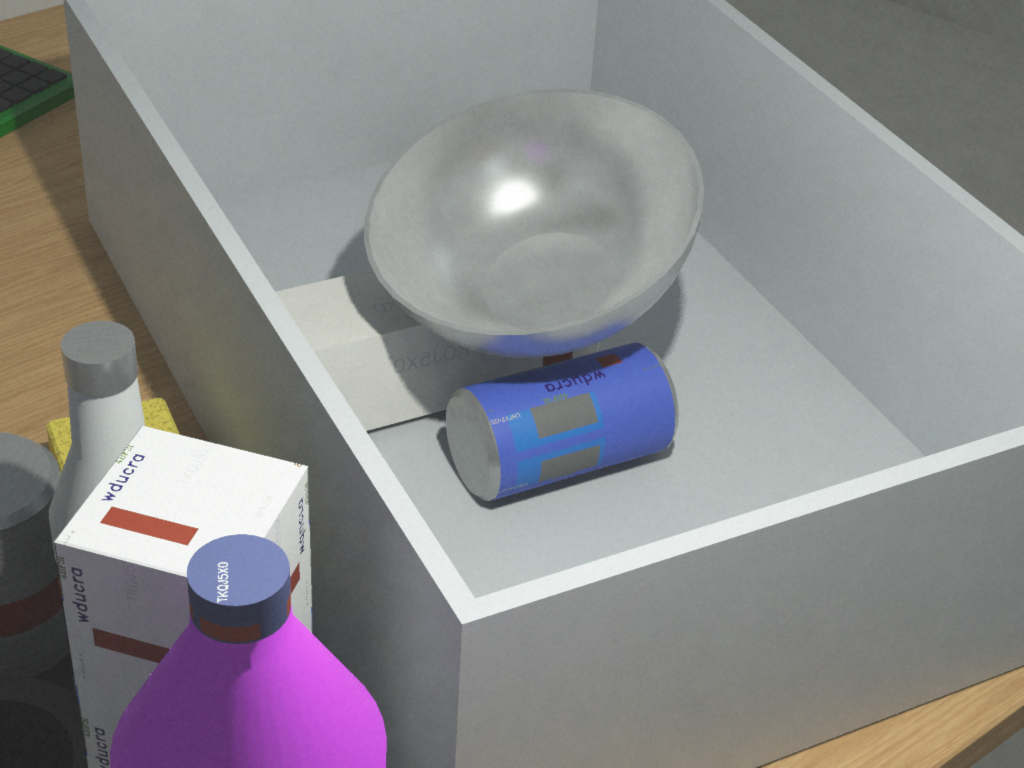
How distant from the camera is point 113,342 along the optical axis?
716 millimetres

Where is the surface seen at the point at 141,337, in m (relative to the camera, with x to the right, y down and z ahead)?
(-0.237, -0.030, 1.105)

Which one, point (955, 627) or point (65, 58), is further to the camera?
point (65, 58)

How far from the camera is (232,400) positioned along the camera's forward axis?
0.946 metres

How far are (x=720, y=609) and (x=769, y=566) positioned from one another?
0.094 feet

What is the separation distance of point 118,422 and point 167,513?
0.262 feet

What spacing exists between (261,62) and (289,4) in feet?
0.147

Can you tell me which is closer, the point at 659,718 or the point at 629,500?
the point at 659,718

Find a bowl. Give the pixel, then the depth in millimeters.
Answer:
(536,221), 1049 millimeters

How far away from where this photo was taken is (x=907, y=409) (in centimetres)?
104.9

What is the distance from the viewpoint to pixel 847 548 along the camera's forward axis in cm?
77.6

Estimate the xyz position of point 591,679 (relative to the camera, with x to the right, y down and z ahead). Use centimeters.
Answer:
(3.4, 12.8, 74.6)

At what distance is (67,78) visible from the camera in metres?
1.336

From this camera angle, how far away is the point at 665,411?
99.0 centimetres

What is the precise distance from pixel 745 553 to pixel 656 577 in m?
0.045

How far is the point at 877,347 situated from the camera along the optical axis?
1061mm

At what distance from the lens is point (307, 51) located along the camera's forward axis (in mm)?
1191

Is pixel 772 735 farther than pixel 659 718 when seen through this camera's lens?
Yes
